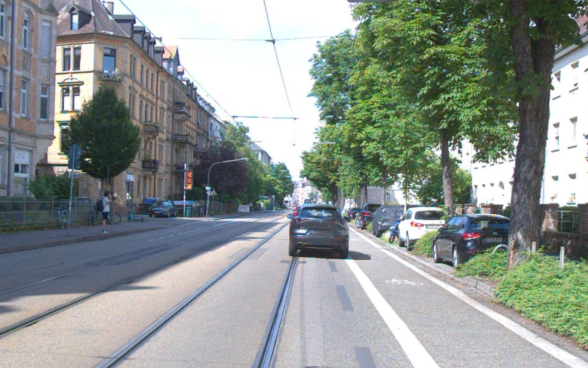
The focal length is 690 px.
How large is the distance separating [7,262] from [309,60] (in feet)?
137

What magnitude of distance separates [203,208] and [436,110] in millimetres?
52656

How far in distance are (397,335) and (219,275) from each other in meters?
6.84

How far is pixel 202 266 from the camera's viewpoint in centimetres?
1609

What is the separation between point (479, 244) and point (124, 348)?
12.3 meters

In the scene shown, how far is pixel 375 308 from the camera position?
1028 cm

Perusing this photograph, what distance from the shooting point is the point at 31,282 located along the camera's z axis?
12.3m

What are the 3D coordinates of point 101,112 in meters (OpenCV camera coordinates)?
(-13.55, -4.77, 48.39)

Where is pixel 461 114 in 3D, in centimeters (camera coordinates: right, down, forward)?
(510, -203, 2108)

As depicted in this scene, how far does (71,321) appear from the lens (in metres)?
8.48

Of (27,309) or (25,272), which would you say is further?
(25,272)

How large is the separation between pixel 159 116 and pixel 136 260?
62340mm

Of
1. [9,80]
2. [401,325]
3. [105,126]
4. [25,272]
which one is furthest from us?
[105,126]

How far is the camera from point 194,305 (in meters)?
10.1

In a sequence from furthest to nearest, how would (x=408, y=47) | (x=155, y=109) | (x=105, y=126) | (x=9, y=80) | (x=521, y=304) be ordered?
(x=155, y=109), (x=105, y=126), (x=9, y=80), (x=408, y=47), (x=521, y=304)

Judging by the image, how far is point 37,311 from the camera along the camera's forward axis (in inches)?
362

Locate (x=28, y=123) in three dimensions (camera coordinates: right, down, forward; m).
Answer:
(-16.19, -3.50, 41.93)

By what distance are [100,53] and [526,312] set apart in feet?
188

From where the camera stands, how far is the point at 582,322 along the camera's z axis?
883cm

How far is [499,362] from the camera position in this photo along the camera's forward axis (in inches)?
276

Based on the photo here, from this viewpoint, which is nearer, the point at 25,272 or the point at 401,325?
the point at 401,325

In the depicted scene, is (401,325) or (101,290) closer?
(401,325)

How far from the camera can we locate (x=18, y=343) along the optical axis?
708cm
